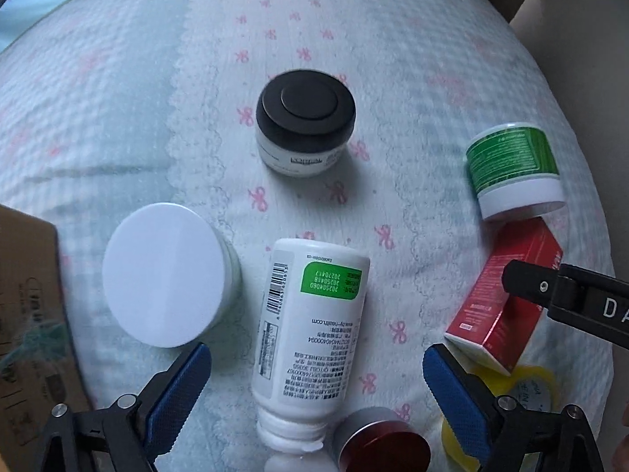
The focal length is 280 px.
compared to the small red-lidded silver tin at x=382, y=453, the white round-lidded jar at x=169, y=274 is more to the left in this shot.
Horizontal move in the image needed to bring the white round-lidded jar at x=169, y=274 to the black-lidded white jar at x=305, y=121: right.
In this photo, the way the green label must go, left or right, to reach the white round-lidded jar at x=169, y=274 is left.
The answer for where the white round-lidded jar at x=169, y=274 is vertically in the image relative to the black-lidded white jar at x=305, y=121 is down.
Vertical direction in the photo, the small red-lidded silver tin at x=382, y=453 to the white round-lidded jar at x=169, y=274: up.
Vertical direction in the photo, the green label to the black-lidded white jar at x=305, y=121: up.
